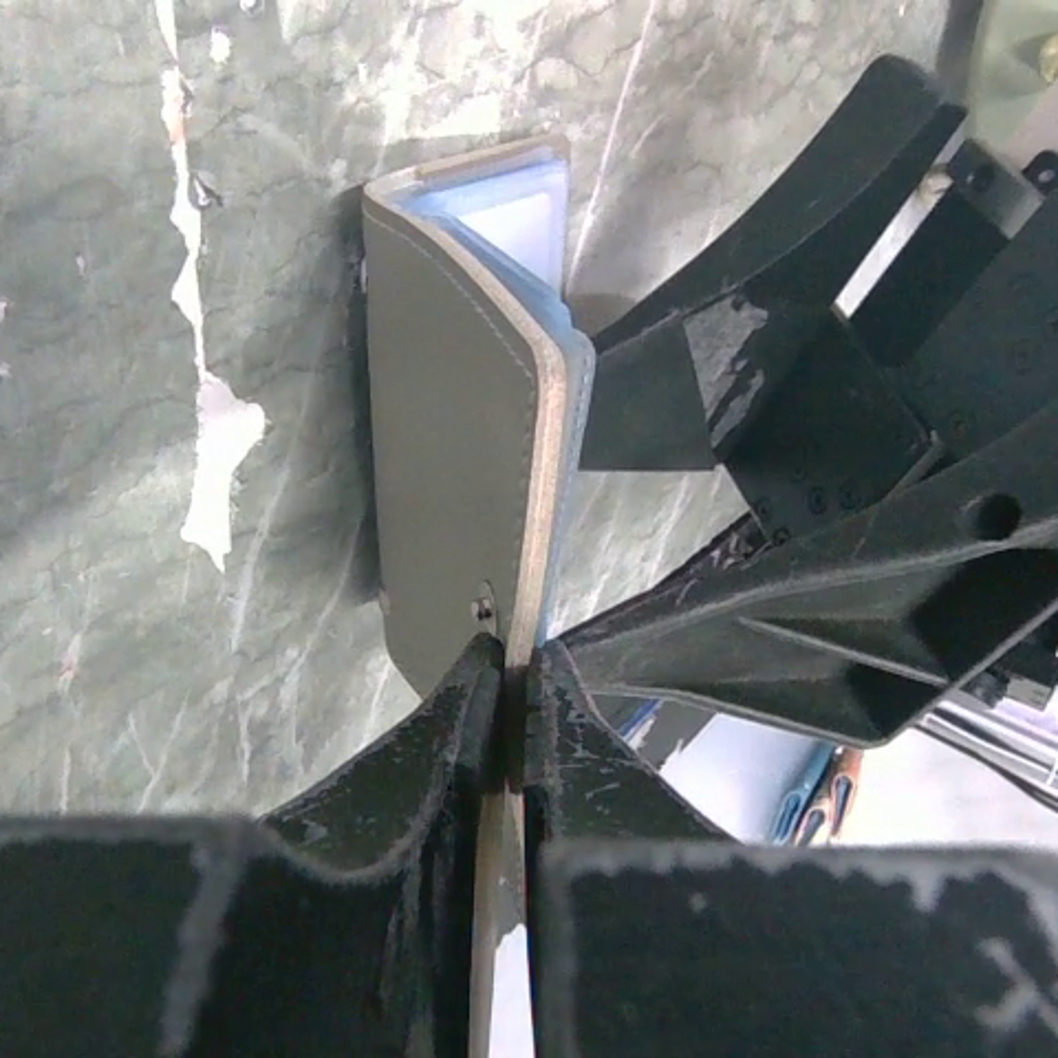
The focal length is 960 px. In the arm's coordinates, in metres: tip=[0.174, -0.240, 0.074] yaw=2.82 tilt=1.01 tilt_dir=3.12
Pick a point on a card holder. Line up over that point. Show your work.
Card holder: at (448, 441)
Going straight down, the gripper lands at: (221, 501)
Error right in the picture ≈ 0.016 m
Error up in the picture ≈ 0.020 m
Picture right, in the arm's axes = (cos(yaw), sin(yaw)) = (cos(2.82), sin(2.82)) = (-0.949, 0.316)
Picture up, in the arm's axes = (-sin(yaw), cos(yaw)) = (-0.316, -0.949)
Move = error right × picture right + error up × picture up = 0.016 × (-0.949, 0.316) + 0.020 × (-0.316, -0.949) = (-0.022, -0.014) m
Target = tip + move = (0.174, -0.240) + (-0.022, -0.014) = (0.152, -0.254) m
Length of the move = √((-0.022)² + (-0.014)²) = 0.026 m
Lined up before moving (within 0.02 m)? 0.026 ≥ 0.02, so no
